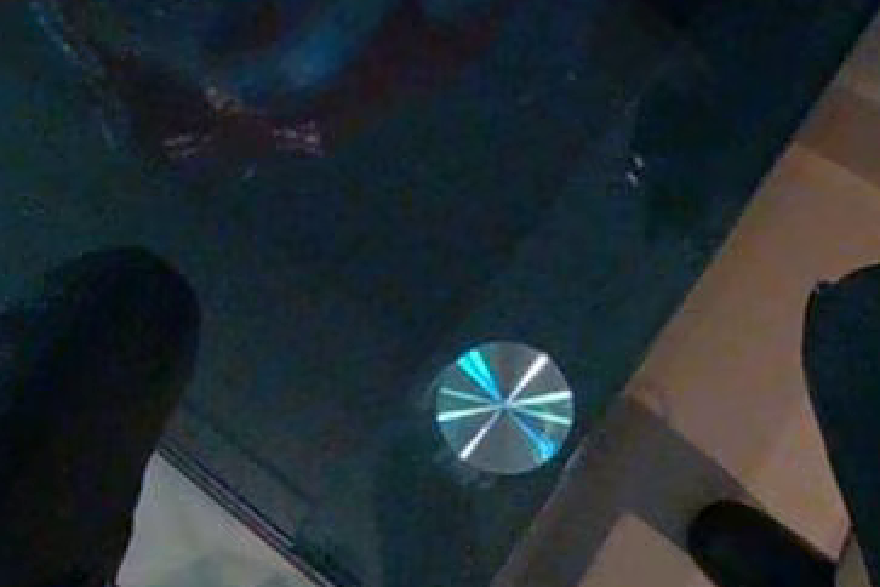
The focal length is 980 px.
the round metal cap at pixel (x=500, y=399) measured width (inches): 1.1
